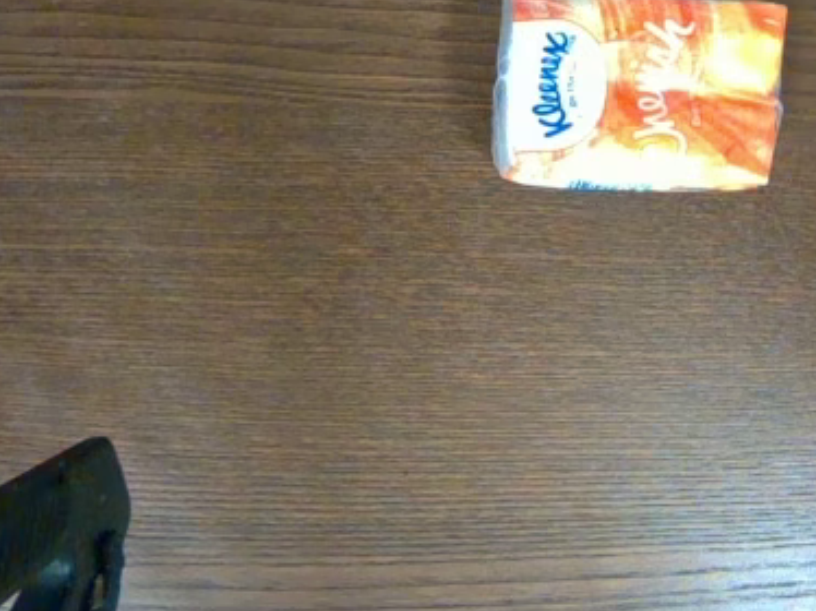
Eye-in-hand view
Operator: Teleop check: in the wrist view, should I jog up or down to line up with the orange Kleenex tissue pack located at (636, 99), and how far (centimeters)?
Robot: Estimate: 1.9 cm up.
Operator: Measure the sideways offset of the orange Kleenex tissue pack located at (636, 99) from the jaws. (in centimeters)
Robot: Roughly 4.2 cm right.
Operator: Tool tip moves 7 cm along its heading. Still short of the orange Kleenex tissue pack located at (636, 99) afterwards?
Robot: yes
